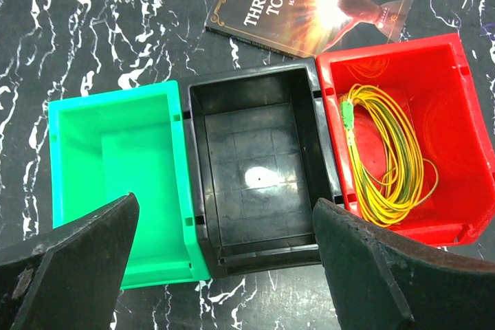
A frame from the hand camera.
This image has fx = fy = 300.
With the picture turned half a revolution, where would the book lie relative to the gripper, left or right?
Left
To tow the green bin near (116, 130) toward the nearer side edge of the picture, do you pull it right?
No
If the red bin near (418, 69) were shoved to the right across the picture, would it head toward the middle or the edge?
The edge
